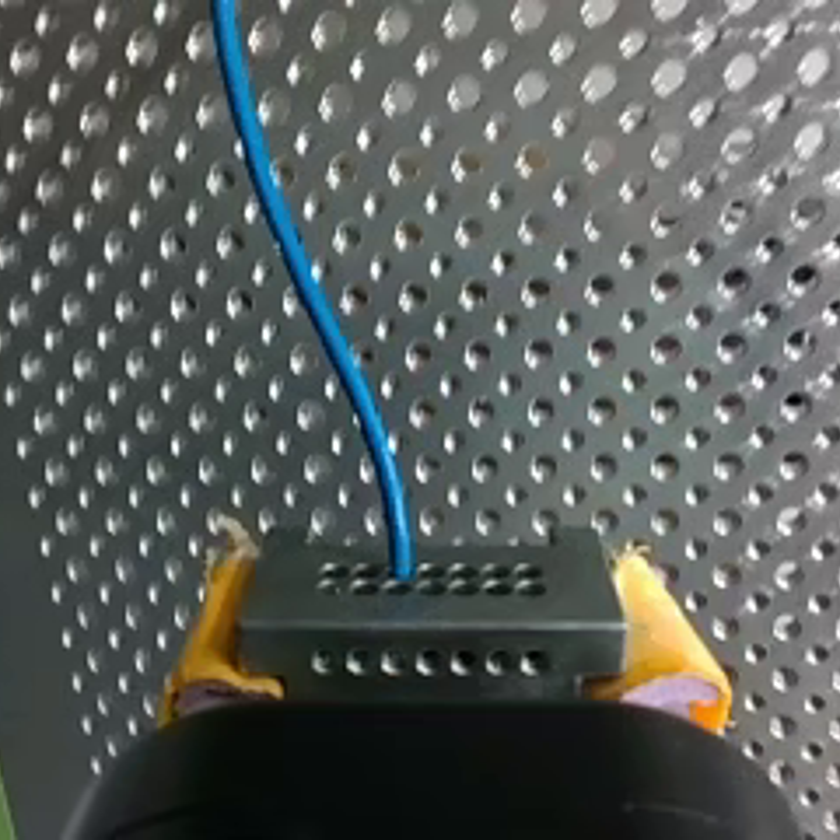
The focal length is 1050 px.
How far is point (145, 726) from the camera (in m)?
0.431
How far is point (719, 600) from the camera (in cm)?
36.5
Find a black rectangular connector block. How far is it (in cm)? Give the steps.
Location: (498, 628)
Edges: (243, 616), (621, 616)
Size in pixels = 621 - 243 = 378 px
Physical size ~ 4.0 cm
Depth = focal length * physical size / size in pixels = 1050 * 4.0 / 378 = 11.1 cm
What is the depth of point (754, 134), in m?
0.308
